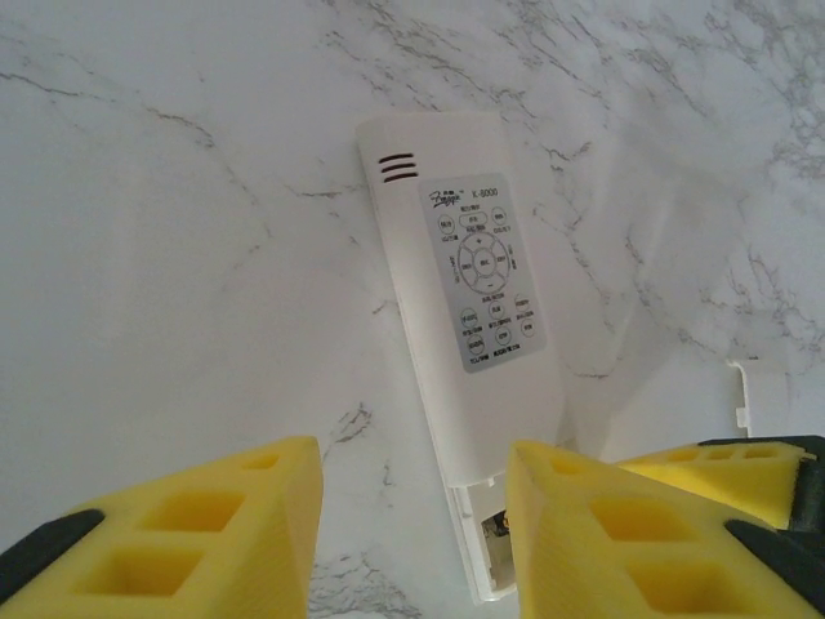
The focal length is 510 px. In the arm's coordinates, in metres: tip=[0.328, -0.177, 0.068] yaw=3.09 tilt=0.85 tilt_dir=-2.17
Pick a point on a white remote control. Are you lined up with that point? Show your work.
White remote control: pixel (445, 258)
Where the gripper would land if lowered vertically: (311, 440)
Gap right in the image ≈ 0.033 m
Gap up in the image ≈ 0.055 m
Image right, in the arm's axes = (cos(yaw), sin(yaw)) = (cos(3.09), sin(3.09)) = (-0.999, 0.052)
Image up, in the arm's axes = (-sin(yaw), cos(yaw)) = (-0.052, -0.999)
Move = gap right × image right + gap up × image up = 0.033 × (-0.999, 0.052) + 0.055 × (-0.052, -0.999) = (-0.036, -0.053) m
Goal = tip + move = (0.328, -0.177) + (-0.036, -0.053) = (0.292, -0.230) m
Length of the move = √((-0.036)² + (-0.053)²) = 0.064 m
Lined up (within 0.02 m)? 0.064 ≥ 0.02, so no
